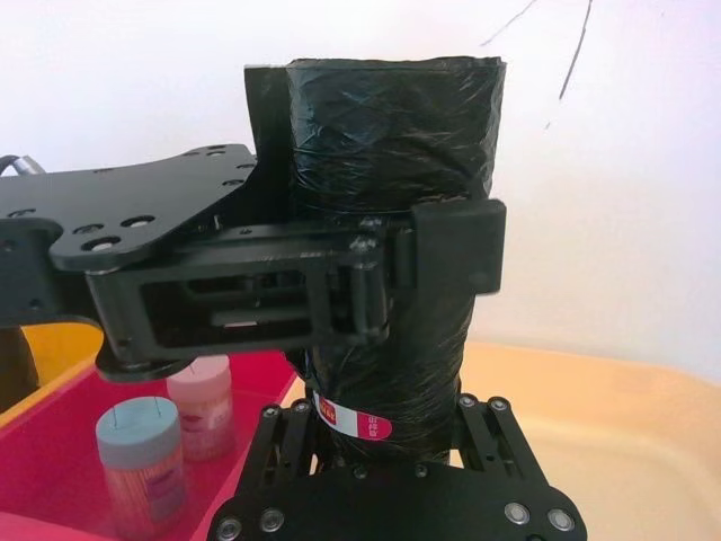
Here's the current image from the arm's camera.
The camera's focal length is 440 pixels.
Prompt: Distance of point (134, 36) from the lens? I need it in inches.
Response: 17.3 inches.

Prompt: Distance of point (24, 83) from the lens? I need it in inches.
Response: 19.2 inches.

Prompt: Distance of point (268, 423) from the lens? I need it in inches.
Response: 5.6 inches.

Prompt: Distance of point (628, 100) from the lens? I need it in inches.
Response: 15.7 inches.

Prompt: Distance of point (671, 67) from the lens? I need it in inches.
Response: 15.2 inches.

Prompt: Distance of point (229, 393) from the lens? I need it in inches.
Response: 14.3 inches.

